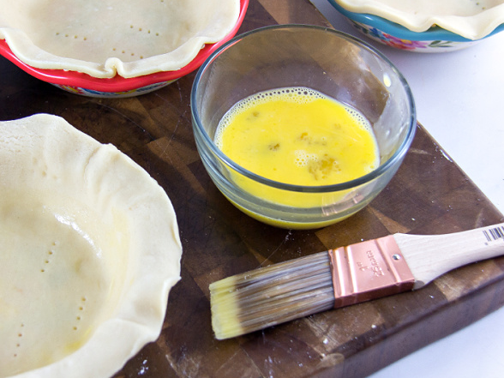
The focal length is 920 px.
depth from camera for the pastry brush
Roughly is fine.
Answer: 428 millimetres
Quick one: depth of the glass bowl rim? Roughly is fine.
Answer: 411 millimetres
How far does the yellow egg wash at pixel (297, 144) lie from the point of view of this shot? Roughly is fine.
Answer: 459 millimetres
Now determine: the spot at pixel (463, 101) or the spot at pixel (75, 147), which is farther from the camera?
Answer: The spot at pixel (463, 101)
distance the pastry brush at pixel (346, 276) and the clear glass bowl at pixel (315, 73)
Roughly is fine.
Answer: 123 millimetres
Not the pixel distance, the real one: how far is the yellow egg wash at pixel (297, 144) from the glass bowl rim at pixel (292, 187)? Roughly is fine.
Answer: 54 millimetres
